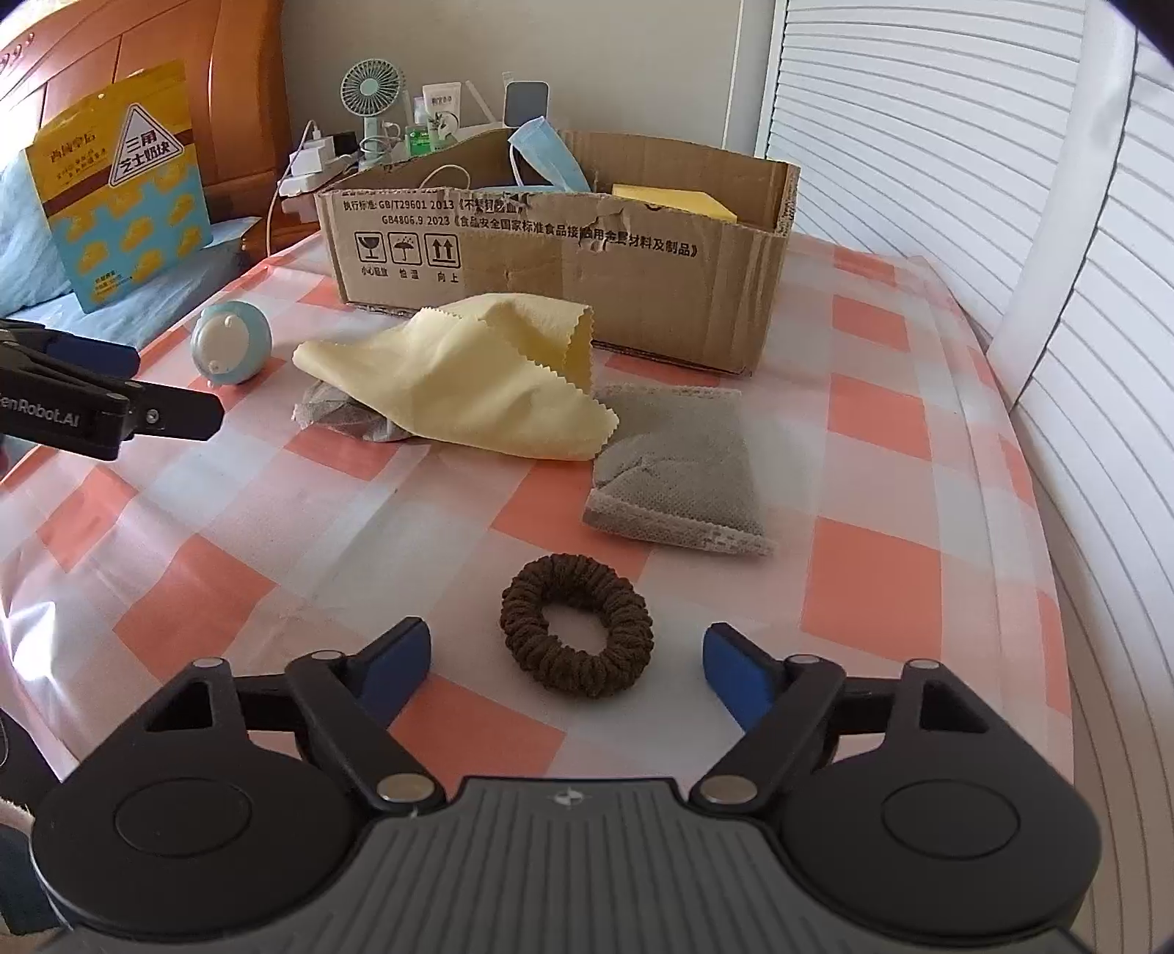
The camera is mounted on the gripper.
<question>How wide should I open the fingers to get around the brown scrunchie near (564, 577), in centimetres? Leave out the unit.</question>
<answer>4.6</answer>
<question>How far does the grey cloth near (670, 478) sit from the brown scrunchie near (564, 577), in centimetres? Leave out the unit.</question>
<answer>5.6</answer>
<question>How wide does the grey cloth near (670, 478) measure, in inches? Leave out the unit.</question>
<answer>2.3</answer>
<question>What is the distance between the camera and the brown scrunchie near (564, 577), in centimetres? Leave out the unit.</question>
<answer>16.2</answer>
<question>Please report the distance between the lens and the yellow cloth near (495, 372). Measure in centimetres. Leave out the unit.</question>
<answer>20.3</answer>
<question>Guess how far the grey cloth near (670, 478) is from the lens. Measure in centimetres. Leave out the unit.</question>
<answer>19.1</answer>
